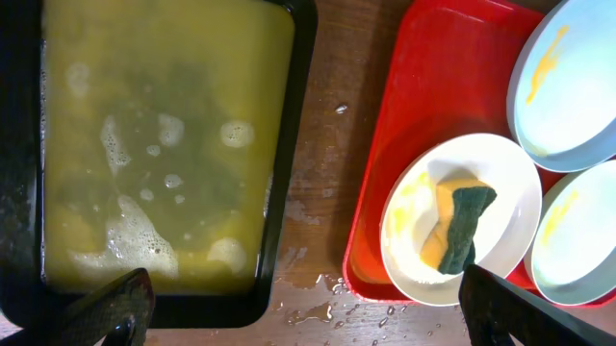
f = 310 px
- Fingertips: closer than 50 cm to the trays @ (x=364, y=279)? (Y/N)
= Y.
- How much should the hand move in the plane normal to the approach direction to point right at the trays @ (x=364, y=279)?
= Right 5.8 cm, down 17.0 cm.
